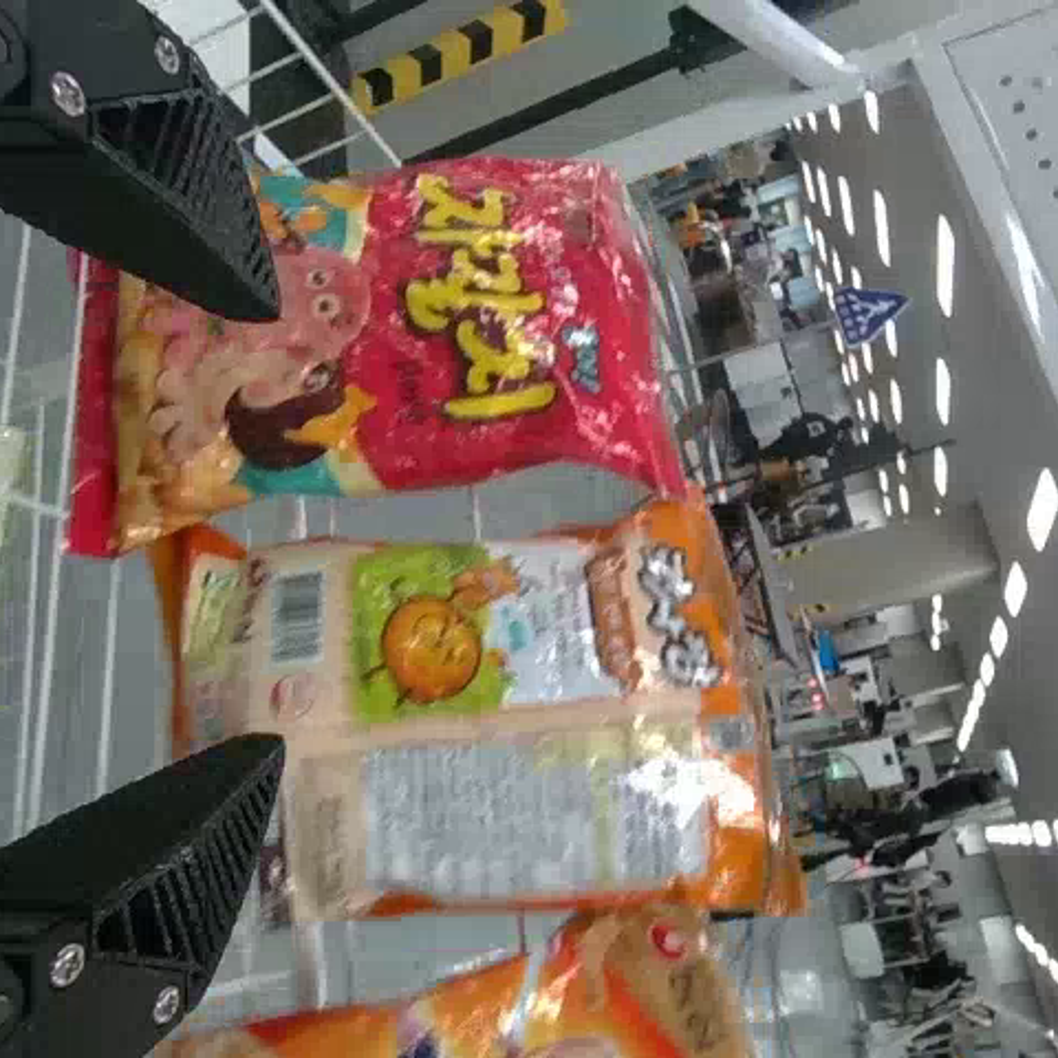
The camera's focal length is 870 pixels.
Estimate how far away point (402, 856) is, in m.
0.271
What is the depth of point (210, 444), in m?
0.305
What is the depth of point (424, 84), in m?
2.857
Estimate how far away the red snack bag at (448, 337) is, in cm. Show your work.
True span ≈ 22.3 cm
Endpoints: (80, 377), (648, 316)
Apparent span = √((648 - 80)² + (377 - 316)²) = 571 px
Depth = focal length · true span / apparent span = 870 · 22.3 / 571 = 34.0 cm
